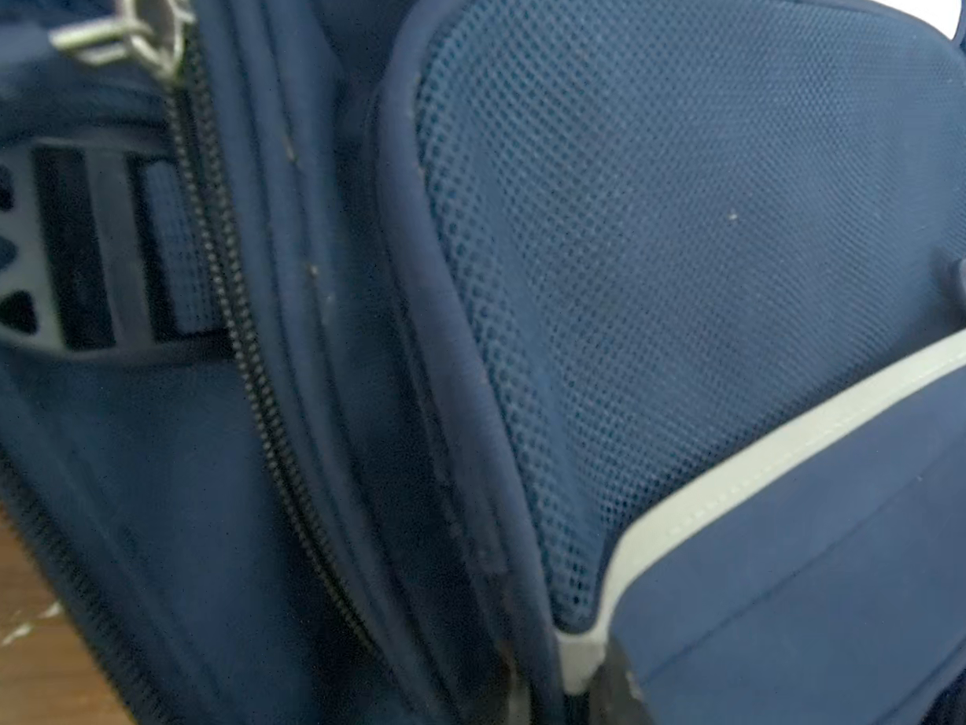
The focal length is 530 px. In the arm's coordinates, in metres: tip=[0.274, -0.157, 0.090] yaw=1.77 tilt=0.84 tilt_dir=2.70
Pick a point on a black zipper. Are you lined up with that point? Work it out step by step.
Black zipper: pixel (191, 106)
Where the gripper would land if it went straight down: (547, 617)
Error right in the image ≈ -0.061 m
Error up in the image ≈ 0.072 m
Image right, in the arm's axes = (cos(yaw), sin(yaw)) = (cos(1.77), sin(1.77)) = (-0.198, 0.980)
Image up, in the arm's axes = (-sin(yaw), cos(yaw)) = (-0.980, -0.198)
Move = error right × image right + error up × image up = -0.061 × (-0.198, 0.980) + 0.072 × (-0.980, -0.198) = (-0.058, -0.074) m
Goal = tip + move = (0.274, -0.157) + (-0.058, -0.074) = (0.216, -0.231) m
Distance to move = √((-0.058)² + (-0.074)²) = 0.094 m
Lined up (within 0.02 m)? 0.094 ≥ 0.02, so no
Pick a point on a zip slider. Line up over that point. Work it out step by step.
Zip slider: pixel (144, 35)
Where the gripper would land if it went straight down: (547, 617)
Error right in the image ≈ -0.067 m
Error up in the image ≈ 0.080 m
Image right, in the arm's axes = (cos(yaw), sin(yaw)) = (cos(1.77), sin(1.77)) = (-0.198, 0.980)
Image up, in the arm's axes = (-sin(yaw), cos(yaw)) = (-0.980, -0.198)
Move = error right × image right + error up × image up = -0.067 × (-0.198, 0.980) + 0.080 × (-0.980, -0.198) = (-0.065, -0.081) m
Goal = tip + move = (0.274, -0.157) + (-0.065, -0.081) = (0.209, -0.238) m
Distance to move = √((-0.065)² + (-0.081)²) = 0.104 m
Lined up already (within 0.02 m)? 0.104 ≥ 0.02, so no
